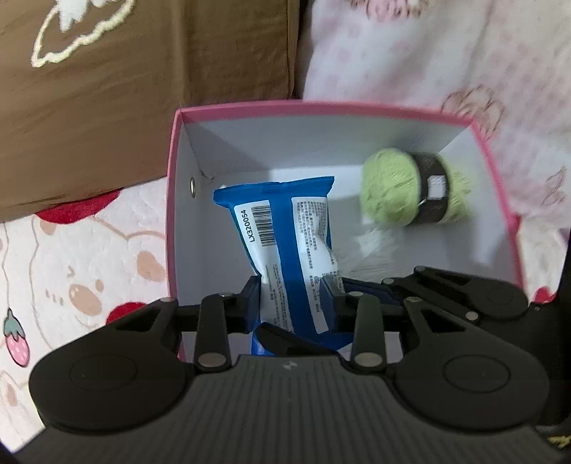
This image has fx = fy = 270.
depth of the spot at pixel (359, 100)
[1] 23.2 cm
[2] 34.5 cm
1
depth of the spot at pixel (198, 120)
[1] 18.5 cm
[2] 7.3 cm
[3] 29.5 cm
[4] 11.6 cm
1
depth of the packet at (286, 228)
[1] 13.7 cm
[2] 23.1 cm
1
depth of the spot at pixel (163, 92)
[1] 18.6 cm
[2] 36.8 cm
1
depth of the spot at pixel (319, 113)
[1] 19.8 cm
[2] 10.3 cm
1
